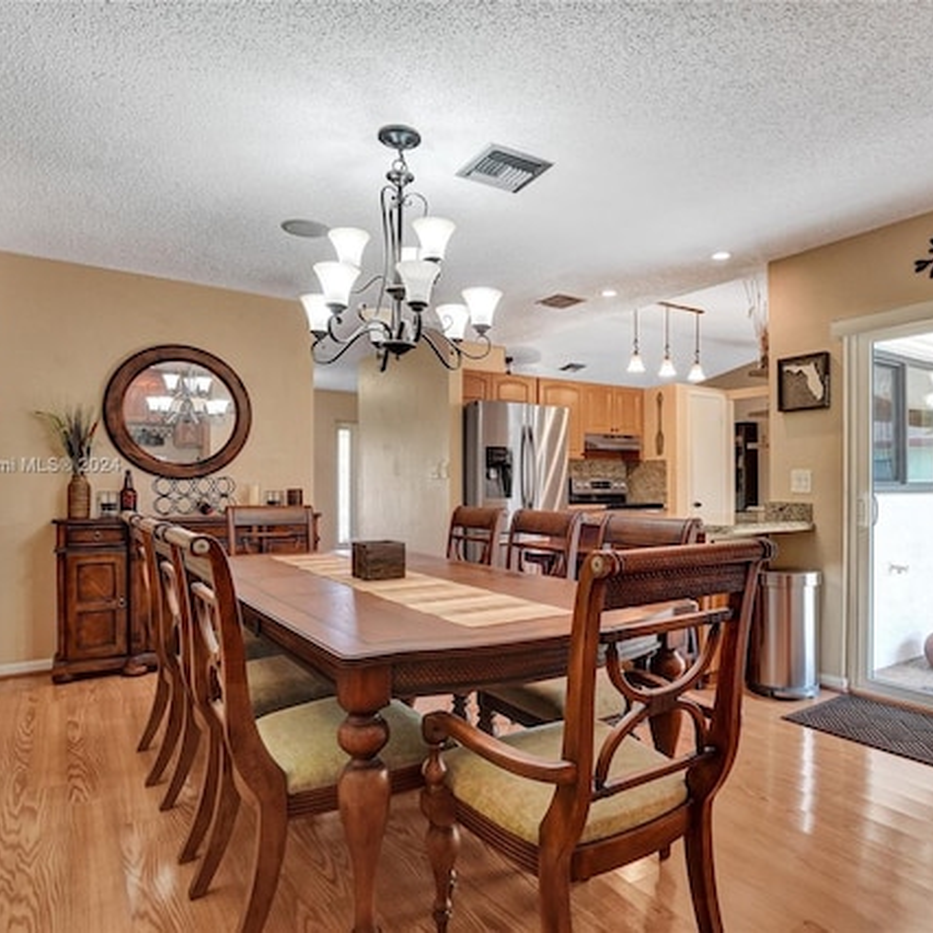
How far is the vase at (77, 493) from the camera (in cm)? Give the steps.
Edge pixels: (79, 472), (79, 519)
Physical size ≈ 27.1 cm
Apparent size = 519 - 472 = 47 px
Focal length ≈ 680 px
Depth = focal length × physical size / apparent size = 680 × 27.1 / 47 = 392.1 cm
